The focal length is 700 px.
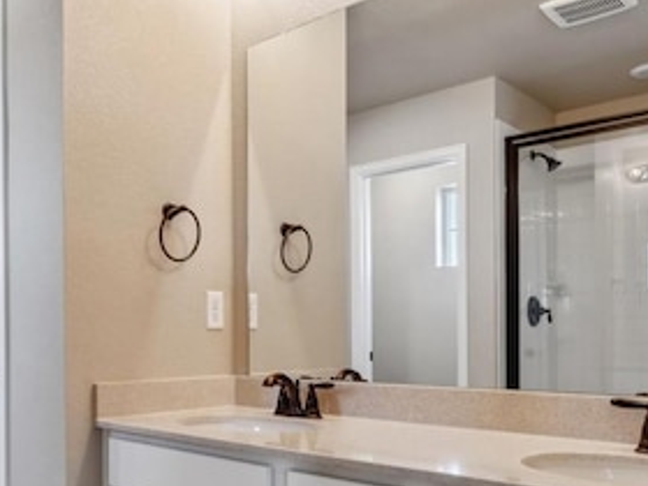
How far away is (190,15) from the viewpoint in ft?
7.63

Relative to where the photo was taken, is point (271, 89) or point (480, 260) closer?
point (480, 260)

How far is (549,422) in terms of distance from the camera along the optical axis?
5.81 ft

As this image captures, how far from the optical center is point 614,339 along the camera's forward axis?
175 centimetres

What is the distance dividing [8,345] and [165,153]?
767 millimetres

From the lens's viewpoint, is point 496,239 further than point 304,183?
No

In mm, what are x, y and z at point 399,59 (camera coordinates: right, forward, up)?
(188, 2158, 505)

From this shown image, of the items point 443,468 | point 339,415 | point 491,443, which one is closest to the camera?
point 443,468

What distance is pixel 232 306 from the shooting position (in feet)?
7.74

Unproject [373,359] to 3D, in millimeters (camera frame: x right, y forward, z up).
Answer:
(136, 2091, -345)

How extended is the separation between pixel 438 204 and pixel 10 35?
4.49 ft

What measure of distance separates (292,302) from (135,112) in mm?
772

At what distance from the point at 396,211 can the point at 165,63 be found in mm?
842

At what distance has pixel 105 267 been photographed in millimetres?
1932

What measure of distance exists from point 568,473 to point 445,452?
0.84 feet

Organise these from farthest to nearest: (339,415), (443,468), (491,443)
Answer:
(339,415), (491,443), (443,468)

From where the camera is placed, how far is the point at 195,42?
2329mm

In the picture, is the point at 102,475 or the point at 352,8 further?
the point at 352,8

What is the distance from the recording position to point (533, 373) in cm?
183

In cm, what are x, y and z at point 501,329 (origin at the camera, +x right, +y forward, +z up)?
(43, 190, -23)

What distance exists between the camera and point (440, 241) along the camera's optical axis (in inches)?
79.9

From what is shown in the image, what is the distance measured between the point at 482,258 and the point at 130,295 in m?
0.97

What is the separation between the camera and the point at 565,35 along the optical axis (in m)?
1.93
